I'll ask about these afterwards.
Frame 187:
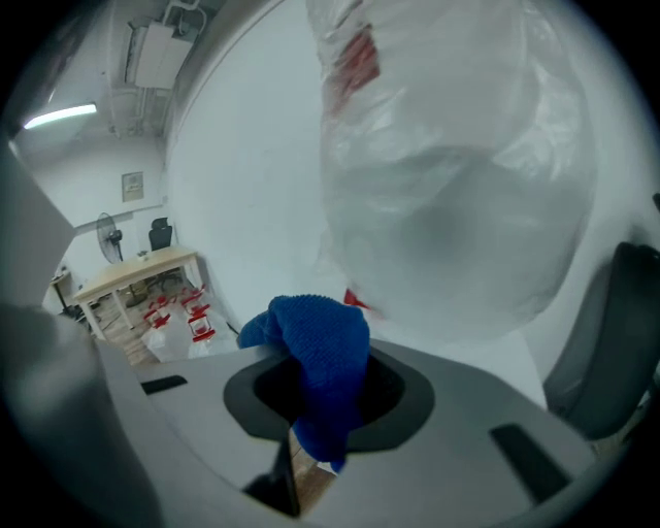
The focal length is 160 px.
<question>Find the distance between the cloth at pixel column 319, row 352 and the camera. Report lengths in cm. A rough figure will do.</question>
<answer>7 cm</answer>
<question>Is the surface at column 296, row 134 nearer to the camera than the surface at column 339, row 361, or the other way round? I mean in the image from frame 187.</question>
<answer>The surface at column 339, row 361</answer>
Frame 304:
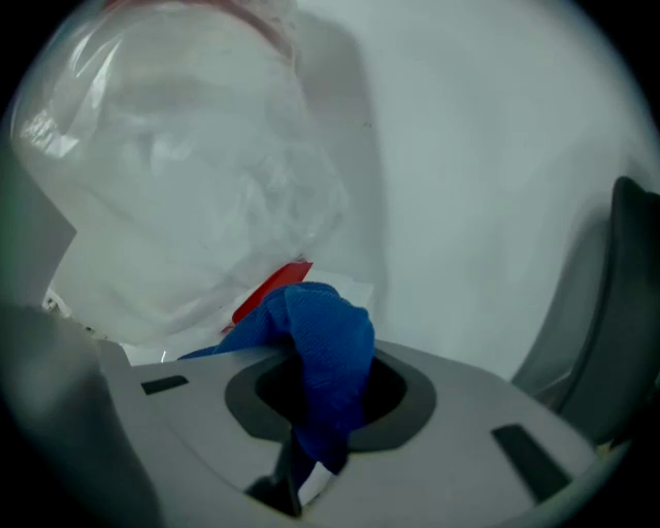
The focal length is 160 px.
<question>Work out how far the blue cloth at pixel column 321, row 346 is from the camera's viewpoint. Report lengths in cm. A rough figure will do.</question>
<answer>7 cm</answer>
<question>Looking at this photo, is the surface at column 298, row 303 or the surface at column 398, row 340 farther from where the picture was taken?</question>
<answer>The surface at column 398, row 340</answer>
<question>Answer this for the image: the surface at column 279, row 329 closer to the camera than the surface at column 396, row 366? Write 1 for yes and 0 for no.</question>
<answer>0</answer>
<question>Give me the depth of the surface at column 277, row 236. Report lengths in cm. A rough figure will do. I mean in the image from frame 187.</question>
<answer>45 cm</answer>
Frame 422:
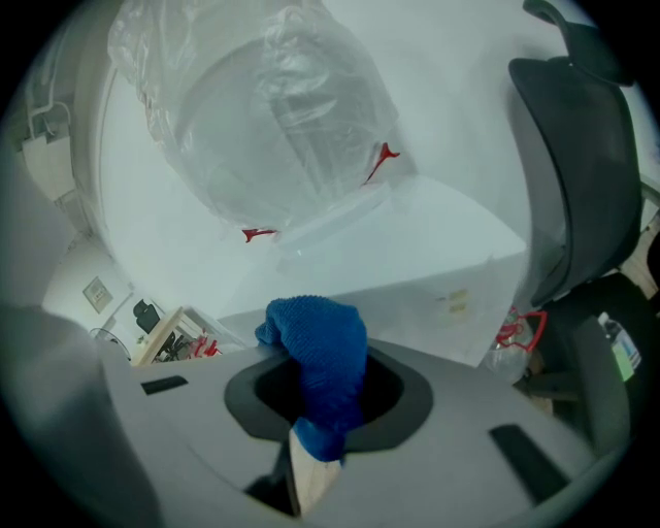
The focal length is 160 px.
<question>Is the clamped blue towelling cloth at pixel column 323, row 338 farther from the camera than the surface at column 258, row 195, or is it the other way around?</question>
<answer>The surface at column 258, row 195</answer>
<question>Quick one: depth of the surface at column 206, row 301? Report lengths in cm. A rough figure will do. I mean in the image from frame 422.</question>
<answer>76 cm</answer>
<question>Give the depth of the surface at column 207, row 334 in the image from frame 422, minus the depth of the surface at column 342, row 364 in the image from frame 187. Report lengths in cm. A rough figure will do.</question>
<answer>87 cm</answer>
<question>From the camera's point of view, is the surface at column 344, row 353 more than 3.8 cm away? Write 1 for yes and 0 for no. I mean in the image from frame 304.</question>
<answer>1</answer>
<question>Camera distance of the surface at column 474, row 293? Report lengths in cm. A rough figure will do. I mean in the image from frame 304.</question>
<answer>15 cm</answer>
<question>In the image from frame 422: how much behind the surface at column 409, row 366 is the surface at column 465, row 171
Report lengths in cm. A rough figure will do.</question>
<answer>16 cm</answer>
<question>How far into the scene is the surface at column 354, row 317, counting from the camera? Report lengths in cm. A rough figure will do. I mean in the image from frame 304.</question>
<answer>8 cm</answer>
